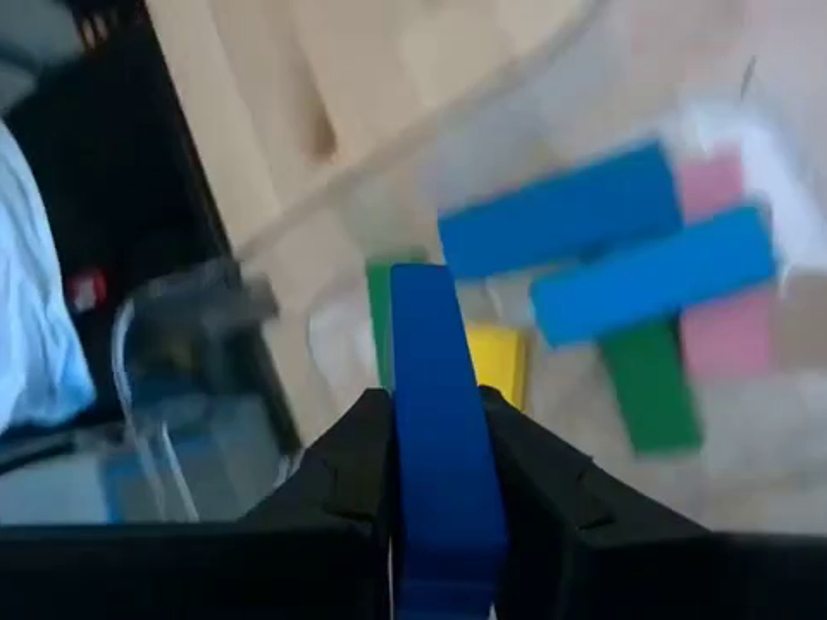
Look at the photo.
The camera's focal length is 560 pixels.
(1) If this image were displayed normally, would the pink bar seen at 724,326 show up on the left or right half?
Solution: Right
(2) If something struck the blue block seen at 690,267 on its left as seen in the photo, would the blue block seen at 690,267 move toward the middle or the edge of the frame?
Solution: The edge
